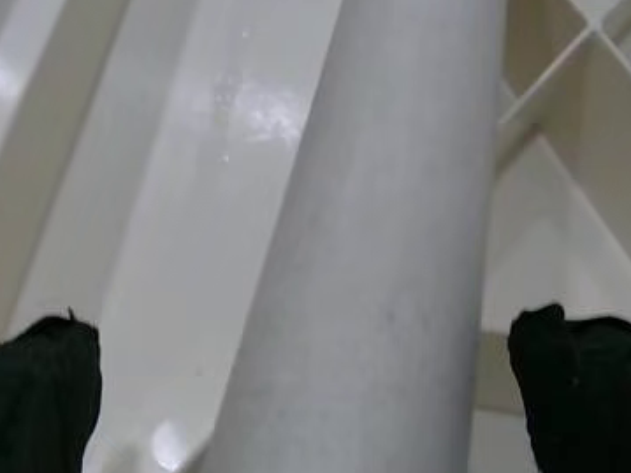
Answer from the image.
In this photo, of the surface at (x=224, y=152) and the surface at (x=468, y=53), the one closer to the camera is the surface at (x=468, y=53).
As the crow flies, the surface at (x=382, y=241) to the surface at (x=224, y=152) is 9.6 cm.
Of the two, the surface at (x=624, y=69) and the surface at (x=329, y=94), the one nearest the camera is the surface at (x=329, y=94).
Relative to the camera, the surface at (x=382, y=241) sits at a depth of 11.2 cm.
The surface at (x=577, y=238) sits 19.7 cm from the camera.
